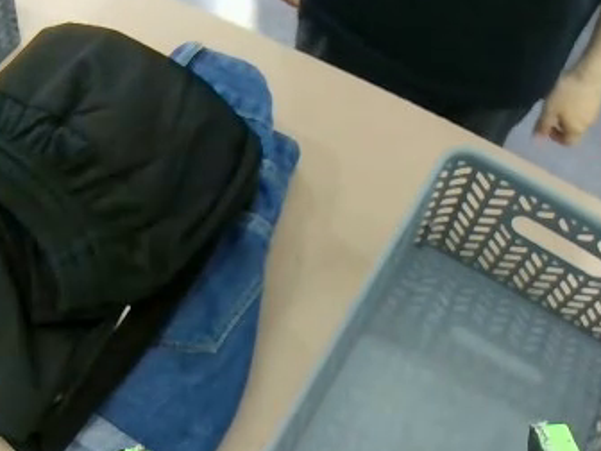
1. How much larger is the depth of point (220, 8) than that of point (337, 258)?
1.38 m
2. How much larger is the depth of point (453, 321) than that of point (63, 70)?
0.10 m
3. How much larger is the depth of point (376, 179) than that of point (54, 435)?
0.19 m
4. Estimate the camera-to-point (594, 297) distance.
0.47 m
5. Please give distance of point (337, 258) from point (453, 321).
0.11 m
